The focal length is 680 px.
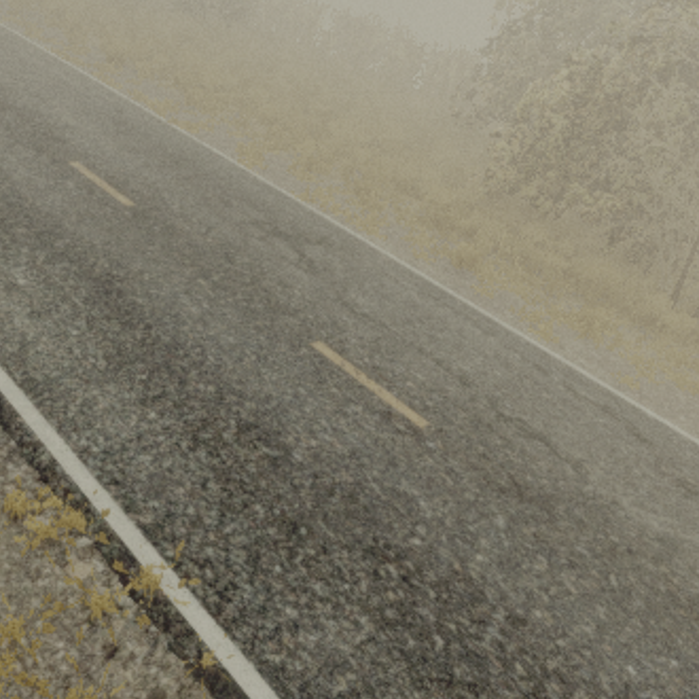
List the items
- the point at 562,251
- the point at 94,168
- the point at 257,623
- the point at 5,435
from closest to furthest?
the point at 257,623
the point at 5,435
the point at 94,168
the point at 562,251

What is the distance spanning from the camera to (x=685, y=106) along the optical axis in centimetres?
1361

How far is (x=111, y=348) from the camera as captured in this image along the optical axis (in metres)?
7.20

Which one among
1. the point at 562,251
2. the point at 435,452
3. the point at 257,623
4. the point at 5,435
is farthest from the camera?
the point at 562,251

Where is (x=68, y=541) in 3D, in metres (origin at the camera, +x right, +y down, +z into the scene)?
(-2.27, 1.55, 5.09)

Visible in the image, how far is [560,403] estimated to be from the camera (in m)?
9.25

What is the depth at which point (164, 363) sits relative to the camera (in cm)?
726

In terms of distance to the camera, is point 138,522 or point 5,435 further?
point 5,435

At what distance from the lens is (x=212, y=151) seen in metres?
14.0

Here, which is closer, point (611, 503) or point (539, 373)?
point (611, 503)

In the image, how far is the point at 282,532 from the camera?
228 inches

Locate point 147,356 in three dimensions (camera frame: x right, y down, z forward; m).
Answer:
(-2.26, 0.09, 7.26)

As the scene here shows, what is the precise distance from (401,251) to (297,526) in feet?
25.4

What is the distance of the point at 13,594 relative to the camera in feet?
15.2

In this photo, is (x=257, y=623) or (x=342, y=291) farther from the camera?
(x=342, y=291)

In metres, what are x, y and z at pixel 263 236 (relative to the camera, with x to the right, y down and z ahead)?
(-1.42, -1.78, 10.89)

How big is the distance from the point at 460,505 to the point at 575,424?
8.90 feet

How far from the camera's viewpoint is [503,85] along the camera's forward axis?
19.4 meters

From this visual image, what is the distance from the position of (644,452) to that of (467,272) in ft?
16.4

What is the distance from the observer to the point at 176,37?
68.9 feet

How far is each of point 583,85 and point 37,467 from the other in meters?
12.9
